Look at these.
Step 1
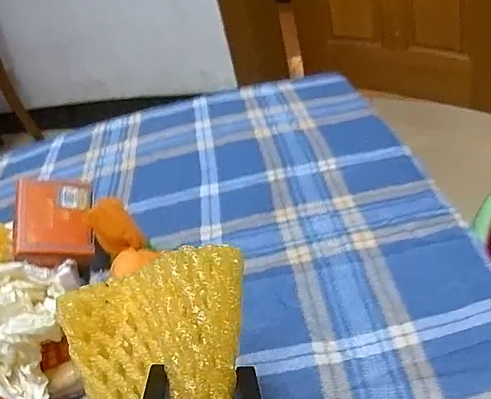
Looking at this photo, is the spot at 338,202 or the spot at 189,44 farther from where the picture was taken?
The spot at 189,44.

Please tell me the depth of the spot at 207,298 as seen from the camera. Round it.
Around 14 cm.

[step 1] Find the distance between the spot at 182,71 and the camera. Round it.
Around 155 cm.

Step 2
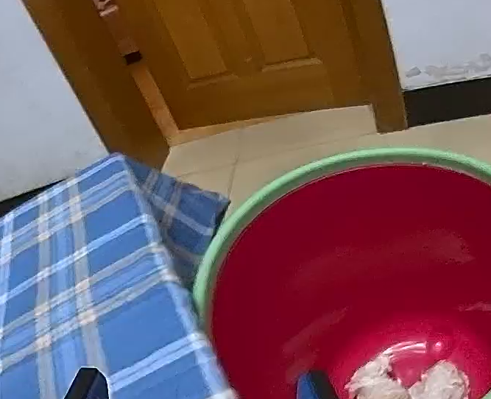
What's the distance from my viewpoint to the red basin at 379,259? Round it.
Around 40 cm.

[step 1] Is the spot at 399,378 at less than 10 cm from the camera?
No.

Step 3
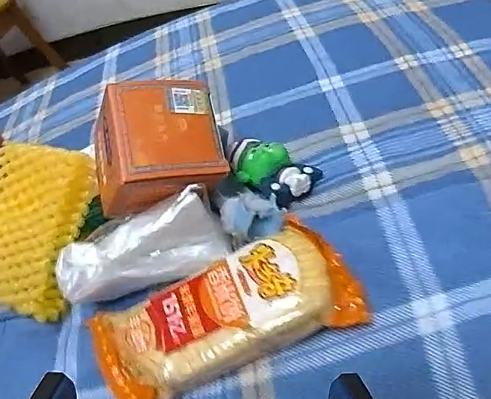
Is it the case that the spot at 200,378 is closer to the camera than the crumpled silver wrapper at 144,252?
Yes.

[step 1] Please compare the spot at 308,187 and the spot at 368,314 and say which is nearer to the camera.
The spot at 368,314.

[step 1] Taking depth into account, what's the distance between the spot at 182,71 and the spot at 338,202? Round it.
Around 138 cm.

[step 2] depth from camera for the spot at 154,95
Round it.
Around 187 cm.

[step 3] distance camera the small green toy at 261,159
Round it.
Around 20 cm.

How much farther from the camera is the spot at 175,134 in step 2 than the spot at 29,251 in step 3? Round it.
167 cm.

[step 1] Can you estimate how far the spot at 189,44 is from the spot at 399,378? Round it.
Around 145 cm.

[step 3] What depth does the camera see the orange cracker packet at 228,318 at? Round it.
Around 15 cm.

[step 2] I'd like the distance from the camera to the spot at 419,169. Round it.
Around 33 cm.

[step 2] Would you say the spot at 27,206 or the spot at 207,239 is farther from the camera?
The spot at 207,239.

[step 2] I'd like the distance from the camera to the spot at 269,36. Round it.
Around 151 cm.

